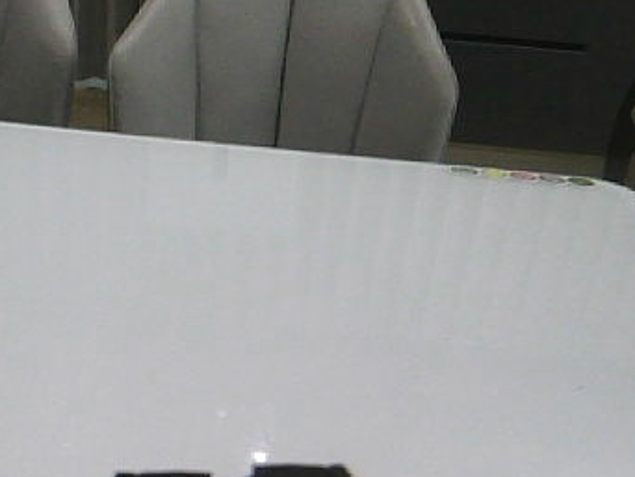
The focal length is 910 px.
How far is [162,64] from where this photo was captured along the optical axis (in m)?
1.270

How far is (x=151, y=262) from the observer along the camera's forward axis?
0.641 metres

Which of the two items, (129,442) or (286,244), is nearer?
(129,442)

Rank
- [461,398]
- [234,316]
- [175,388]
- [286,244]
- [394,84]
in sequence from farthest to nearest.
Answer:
[394,84]
[286,244]
[234,316]
[461,398]
[175,388]

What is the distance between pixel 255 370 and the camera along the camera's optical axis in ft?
1.714

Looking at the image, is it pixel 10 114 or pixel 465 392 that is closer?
pixel 465 392

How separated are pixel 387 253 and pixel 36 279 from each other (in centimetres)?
27.1

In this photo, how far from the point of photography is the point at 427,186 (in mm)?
887

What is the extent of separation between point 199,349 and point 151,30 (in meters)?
0.819

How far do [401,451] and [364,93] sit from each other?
903 millimetres

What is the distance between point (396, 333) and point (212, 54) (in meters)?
0.820

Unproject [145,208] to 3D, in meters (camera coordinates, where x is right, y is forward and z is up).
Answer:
(-0.139, 0.736, 0.025)

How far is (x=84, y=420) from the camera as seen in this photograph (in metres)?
0.449

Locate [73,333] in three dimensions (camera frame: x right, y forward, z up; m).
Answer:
(-0.145, 0.530, -0.056)

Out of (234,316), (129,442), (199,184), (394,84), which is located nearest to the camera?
(129,442)

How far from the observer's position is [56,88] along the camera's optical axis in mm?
1261

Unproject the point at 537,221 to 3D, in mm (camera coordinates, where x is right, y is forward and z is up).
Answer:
(190, 831, 14)

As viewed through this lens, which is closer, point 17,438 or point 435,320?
point 17,438

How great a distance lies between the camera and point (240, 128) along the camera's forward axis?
4.435 feet

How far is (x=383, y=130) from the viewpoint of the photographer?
1.298m

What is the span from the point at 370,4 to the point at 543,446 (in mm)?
929

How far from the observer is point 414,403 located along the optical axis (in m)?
0.514

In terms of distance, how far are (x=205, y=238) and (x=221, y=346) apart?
168mm
